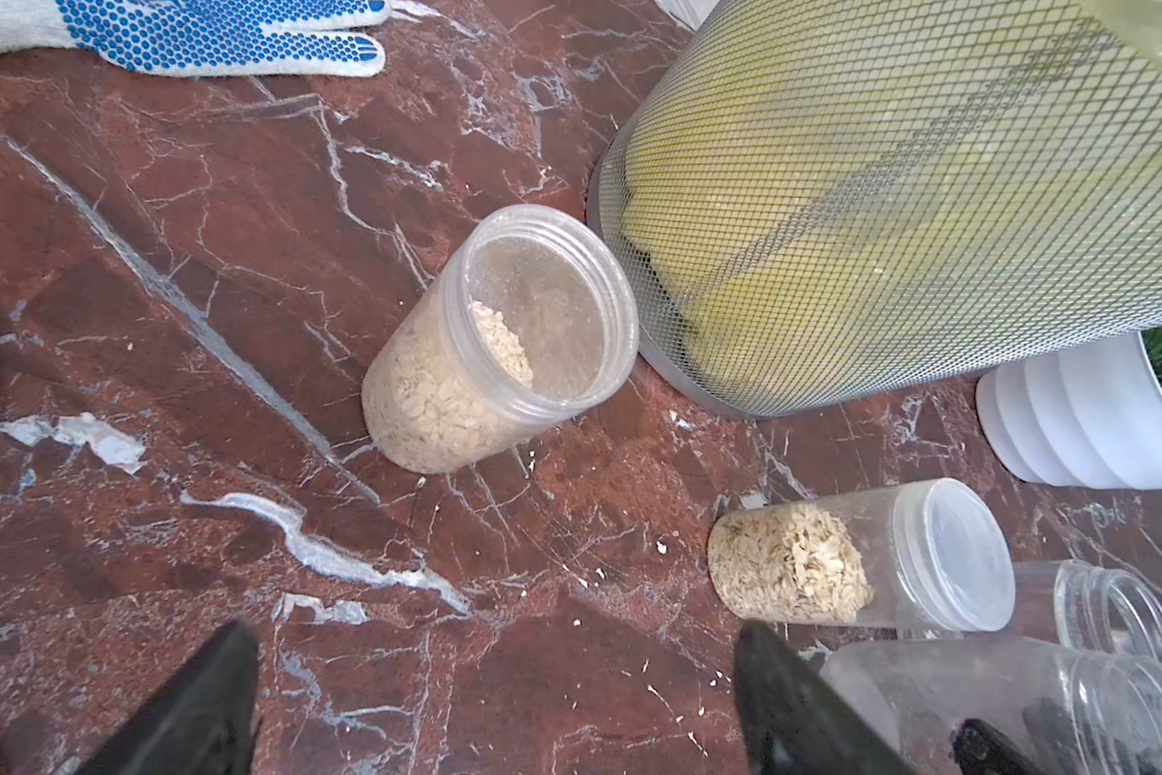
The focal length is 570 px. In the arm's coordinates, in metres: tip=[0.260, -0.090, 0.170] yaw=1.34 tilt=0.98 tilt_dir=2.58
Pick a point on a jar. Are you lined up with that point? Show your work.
Jar: pixel (928, 555)
Going straight down, the gripper lands at: (321, 632)
Offset right in the picture: about 0.204 m
Offset up in the picture: about 0.025 m
Picture right, in the arm's axes = (cos(yaw), sin(yaw)) = (cos(1.34), sin(1.34)) = (0.229, 0.973)
Picture up, in the arm's axes = (-sin(yaw), cos(yaw)) = (-0.973, 0.229)
Move = offset right * picture right + offset up * picture up = 0.204 * (0.229, 0.973) + 0.025 * (-0.973, 0.229) = (0.022, 0.204) m
Target = tip + move = (0.260, -0.090) + (0.022, 0.204) = (0.282, 0.114) m
Distance to move = sqrt(0.022^2 + 0.204^2) = 0.205 m
Lined up (within 0.02 m)? 0.205 >= 0.02, so no
